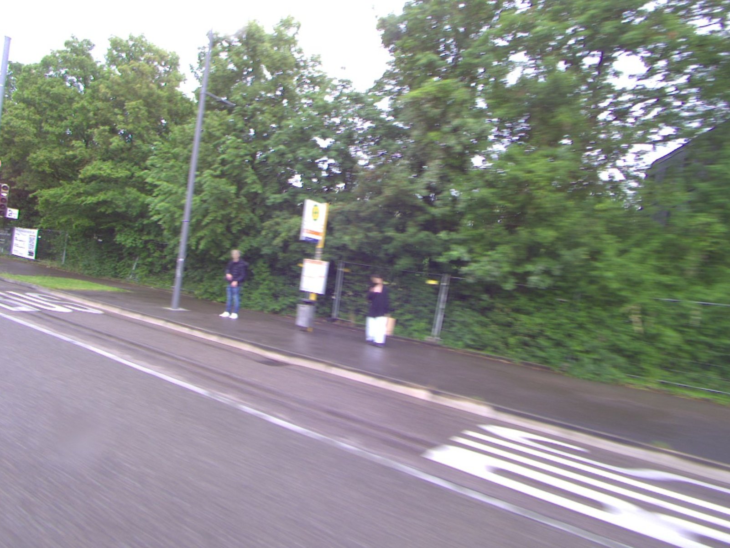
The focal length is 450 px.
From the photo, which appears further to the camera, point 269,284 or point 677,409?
point 269,284

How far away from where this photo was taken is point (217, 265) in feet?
57.8

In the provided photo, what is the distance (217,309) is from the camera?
14920 mm

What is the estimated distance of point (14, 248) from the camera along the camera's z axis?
27.9 metres

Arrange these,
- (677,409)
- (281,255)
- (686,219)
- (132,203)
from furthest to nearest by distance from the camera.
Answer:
(132,203)
(281,255)
(686,219)
(677,409)

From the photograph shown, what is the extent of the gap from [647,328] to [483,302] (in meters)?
3.90

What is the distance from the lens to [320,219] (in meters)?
12.0

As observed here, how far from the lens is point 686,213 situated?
10.2 m

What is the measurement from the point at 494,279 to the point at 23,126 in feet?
75.0

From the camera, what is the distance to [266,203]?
19.1 m

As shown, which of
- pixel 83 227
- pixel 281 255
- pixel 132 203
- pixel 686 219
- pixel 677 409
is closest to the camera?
pixel 677 409

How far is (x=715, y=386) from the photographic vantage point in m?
9.83

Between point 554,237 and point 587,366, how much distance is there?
2941mm

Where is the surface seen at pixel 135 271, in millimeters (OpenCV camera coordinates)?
(-10755, -113, 20595)

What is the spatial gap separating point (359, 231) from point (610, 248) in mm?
6470

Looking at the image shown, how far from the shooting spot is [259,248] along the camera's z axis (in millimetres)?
15600

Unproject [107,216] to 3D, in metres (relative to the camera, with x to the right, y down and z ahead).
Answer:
(-12.78, -2.75, 21.84)

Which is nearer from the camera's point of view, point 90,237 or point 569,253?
point 569,253

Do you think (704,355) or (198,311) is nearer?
(704,355)

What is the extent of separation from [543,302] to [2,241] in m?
33.3

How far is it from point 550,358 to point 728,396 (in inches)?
133

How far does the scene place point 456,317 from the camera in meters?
12.7

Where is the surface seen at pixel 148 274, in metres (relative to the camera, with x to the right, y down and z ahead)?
(-9.93, 0.01, 20.14)
